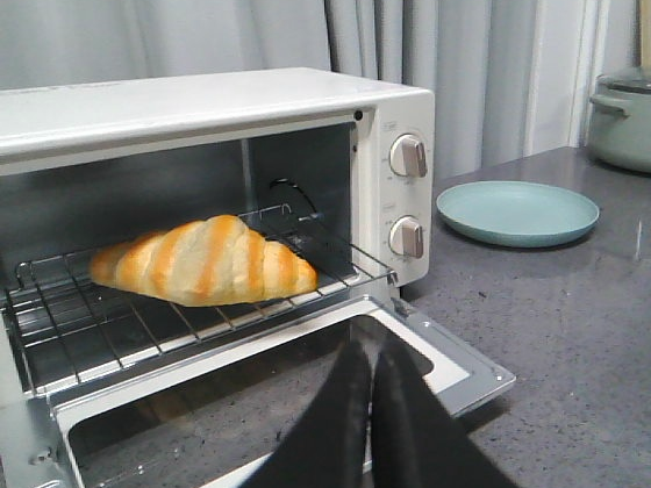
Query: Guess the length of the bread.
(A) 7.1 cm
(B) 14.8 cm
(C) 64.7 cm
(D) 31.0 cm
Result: B
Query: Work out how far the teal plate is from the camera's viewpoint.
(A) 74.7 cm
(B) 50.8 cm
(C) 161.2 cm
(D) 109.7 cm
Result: A
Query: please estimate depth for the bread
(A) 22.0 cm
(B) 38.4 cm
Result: B
